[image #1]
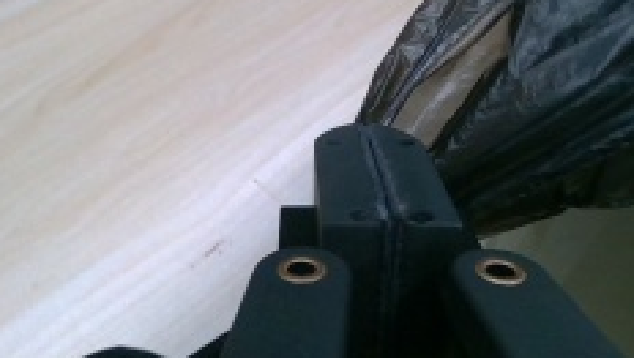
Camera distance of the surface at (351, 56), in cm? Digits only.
38.4
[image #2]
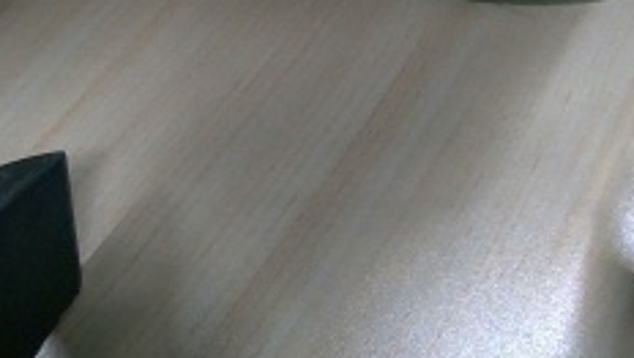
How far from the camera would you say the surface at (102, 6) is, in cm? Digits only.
11.8
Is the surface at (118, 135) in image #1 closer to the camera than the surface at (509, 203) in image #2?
no
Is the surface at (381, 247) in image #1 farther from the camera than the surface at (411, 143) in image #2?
no
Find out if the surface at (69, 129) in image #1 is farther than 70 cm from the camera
no
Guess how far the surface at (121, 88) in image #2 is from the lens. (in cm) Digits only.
11.1
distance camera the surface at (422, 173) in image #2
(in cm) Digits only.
10.5
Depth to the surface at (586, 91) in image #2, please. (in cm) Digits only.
11.1
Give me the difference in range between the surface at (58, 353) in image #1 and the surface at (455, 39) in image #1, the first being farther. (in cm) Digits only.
14.5
